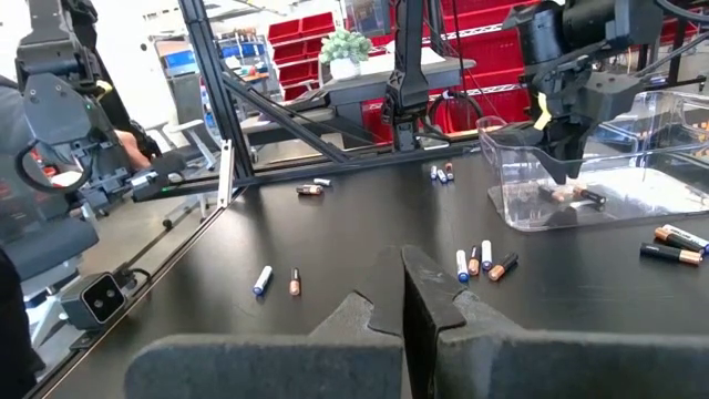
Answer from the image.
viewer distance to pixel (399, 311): 7 centimeters
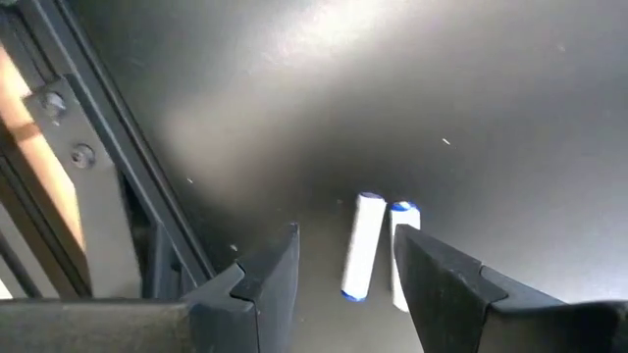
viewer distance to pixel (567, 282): 14 centimeters
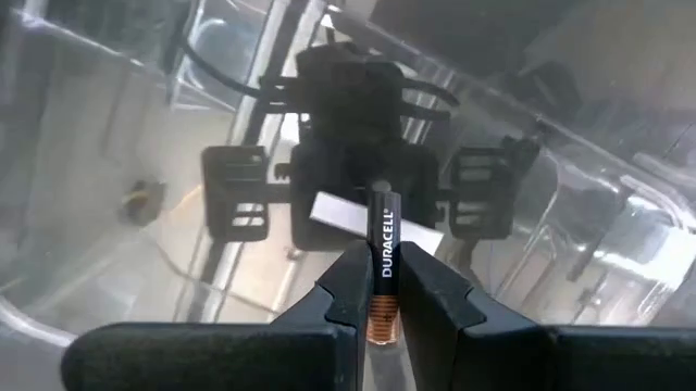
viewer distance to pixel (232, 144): 11 centimeters
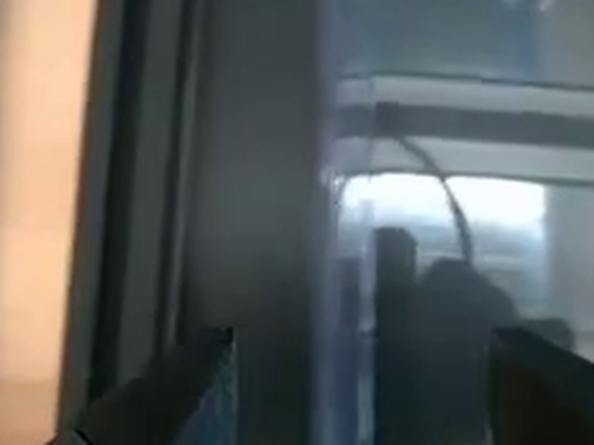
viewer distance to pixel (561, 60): 20 centimeters
